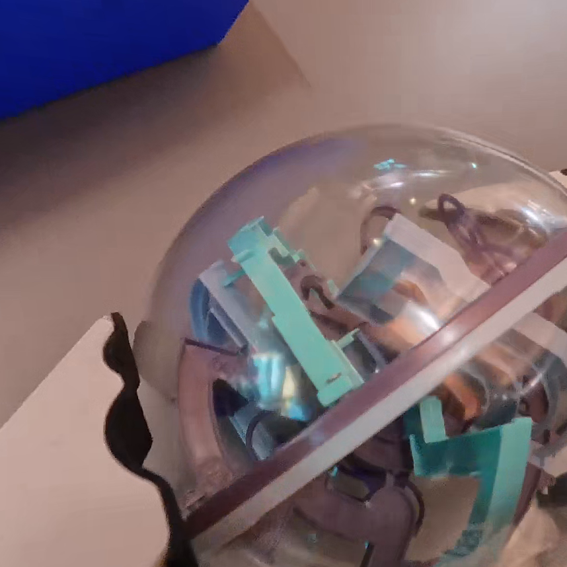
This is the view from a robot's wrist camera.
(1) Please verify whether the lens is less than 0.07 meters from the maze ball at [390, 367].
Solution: no
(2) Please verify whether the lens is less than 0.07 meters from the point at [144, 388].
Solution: no
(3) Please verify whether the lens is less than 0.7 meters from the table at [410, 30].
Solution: yes
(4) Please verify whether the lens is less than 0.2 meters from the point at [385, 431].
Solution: yes
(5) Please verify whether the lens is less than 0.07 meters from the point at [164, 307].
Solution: no
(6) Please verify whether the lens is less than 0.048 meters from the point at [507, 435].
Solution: no
